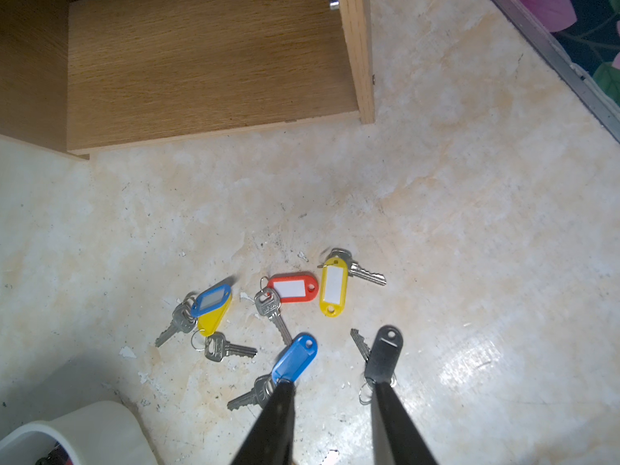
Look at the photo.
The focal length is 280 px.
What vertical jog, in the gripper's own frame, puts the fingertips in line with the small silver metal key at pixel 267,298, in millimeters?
It's 69 millimeters down in the gripper's frame.
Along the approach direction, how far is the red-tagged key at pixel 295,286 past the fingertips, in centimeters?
14.4 centimeters more.
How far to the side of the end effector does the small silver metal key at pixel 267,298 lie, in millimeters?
About 50 millimeters to the left, I think.
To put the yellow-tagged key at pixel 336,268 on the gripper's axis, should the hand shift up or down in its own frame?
You'd move down.
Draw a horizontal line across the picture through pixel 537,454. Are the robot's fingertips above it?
Yes.
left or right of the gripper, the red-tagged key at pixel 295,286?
Going by the photo, left.
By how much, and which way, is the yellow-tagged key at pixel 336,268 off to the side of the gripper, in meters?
My estimate is 0.012 meters to the right.
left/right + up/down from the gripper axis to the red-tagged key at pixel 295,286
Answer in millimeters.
You'd move 25 millimeters to the left and 57 millimeters down.
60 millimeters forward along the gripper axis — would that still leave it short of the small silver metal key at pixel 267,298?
Yes
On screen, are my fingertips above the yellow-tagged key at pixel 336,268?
No.
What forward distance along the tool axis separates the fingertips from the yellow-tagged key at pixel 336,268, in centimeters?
14.5 centimeters in the pointing direction.
